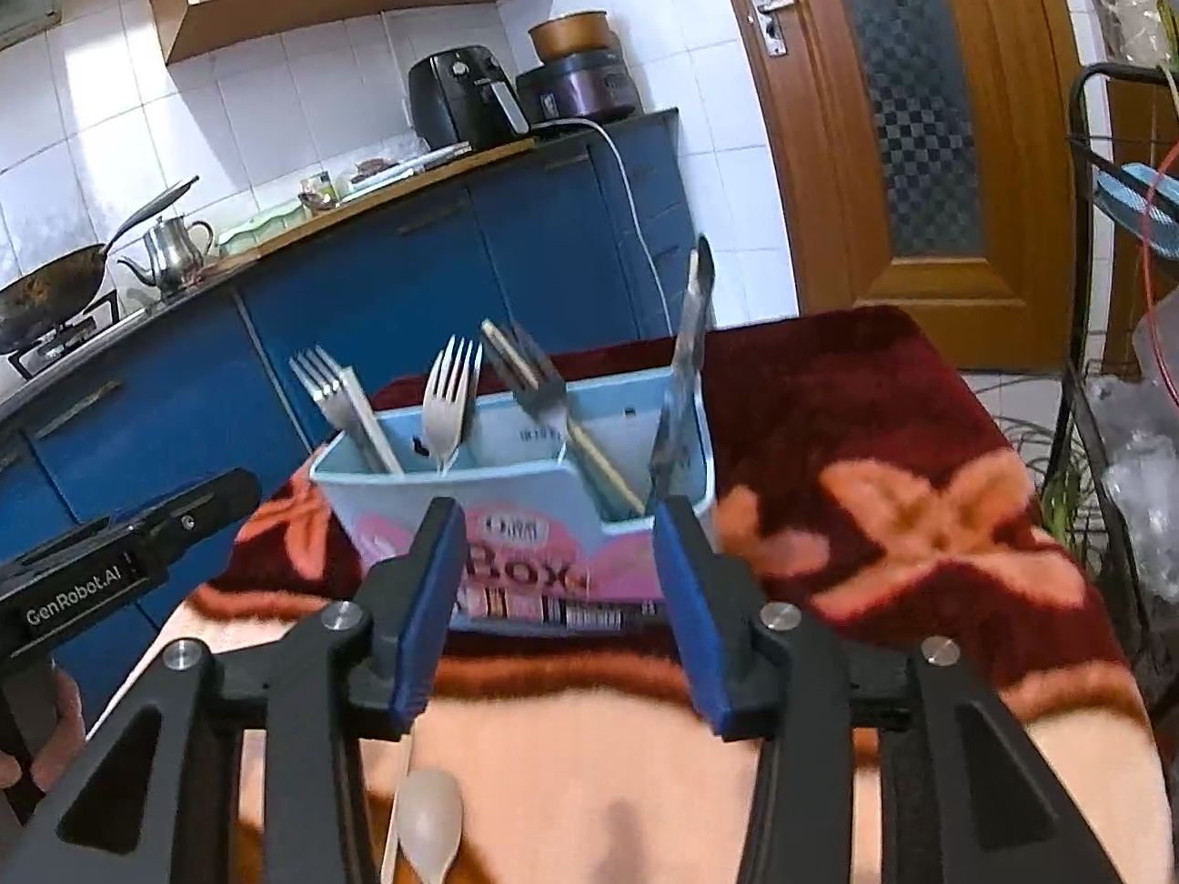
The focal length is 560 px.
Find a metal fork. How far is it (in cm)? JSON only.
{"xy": [460, 359], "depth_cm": 28.1}
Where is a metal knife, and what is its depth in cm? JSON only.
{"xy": [688, 359], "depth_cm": 22.6}
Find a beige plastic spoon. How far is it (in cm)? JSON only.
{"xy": [429, 803], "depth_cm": 17.7}
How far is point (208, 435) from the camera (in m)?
0.684
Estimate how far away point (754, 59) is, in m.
1.164
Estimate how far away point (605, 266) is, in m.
1.300
